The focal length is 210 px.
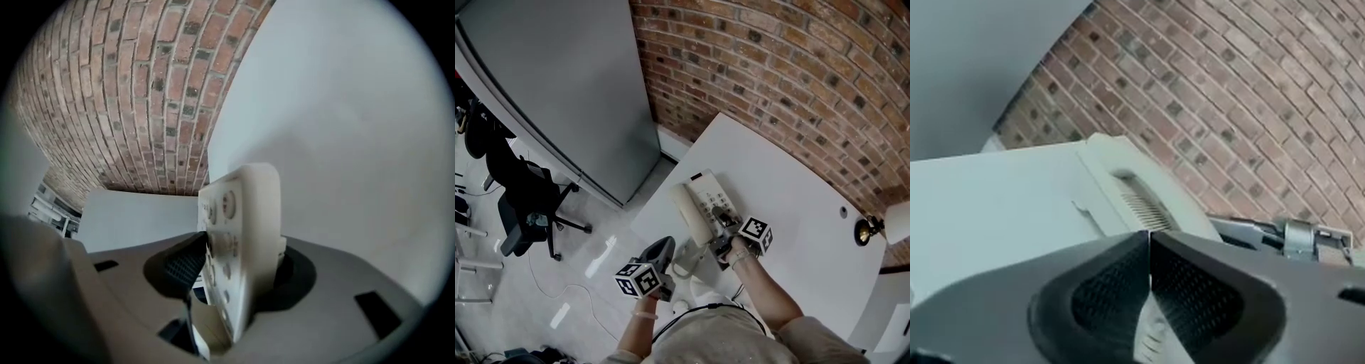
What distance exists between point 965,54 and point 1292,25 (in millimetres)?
920

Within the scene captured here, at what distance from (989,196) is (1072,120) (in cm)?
55.9

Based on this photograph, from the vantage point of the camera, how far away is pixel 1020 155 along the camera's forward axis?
22.9cm

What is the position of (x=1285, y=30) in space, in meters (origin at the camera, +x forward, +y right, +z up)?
(0.457, 0.464, 0.440)

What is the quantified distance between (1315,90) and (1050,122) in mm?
879

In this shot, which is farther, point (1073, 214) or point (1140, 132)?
point (1140, 132)

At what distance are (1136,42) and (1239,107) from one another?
0.375 meters

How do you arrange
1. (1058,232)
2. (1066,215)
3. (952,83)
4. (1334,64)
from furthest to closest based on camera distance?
(1334,64), (952,83), (1066,215), (1058,232)

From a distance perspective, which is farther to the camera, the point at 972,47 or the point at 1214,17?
the point at 1214,17

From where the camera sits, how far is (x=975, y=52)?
36.8cm

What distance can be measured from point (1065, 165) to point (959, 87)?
0.430m

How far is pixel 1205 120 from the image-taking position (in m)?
0.589

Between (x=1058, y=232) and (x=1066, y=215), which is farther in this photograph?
(x=1066, y=215)

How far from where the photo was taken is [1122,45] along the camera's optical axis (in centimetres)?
57.1

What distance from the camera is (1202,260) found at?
8.4cm

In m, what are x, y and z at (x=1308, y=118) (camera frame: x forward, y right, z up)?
(0.523, 0.525, 0.167)

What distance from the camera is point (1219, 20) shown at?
1.614 ft

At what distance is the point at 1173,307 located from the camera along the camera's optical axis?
10.7 cm

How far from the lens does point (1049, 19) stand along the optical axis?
0.442 meters

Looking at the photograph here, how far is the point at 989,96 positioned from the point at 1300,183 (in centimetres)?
100.3

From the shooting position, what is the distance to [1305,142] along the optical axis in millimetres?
545

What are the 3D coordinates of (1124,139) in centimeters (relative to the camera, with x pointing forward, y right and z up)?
(61.6, -4.0, 12.3)

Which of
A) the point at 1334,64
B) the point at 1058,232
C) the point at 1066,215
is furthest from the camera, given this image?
the point at 1334,64
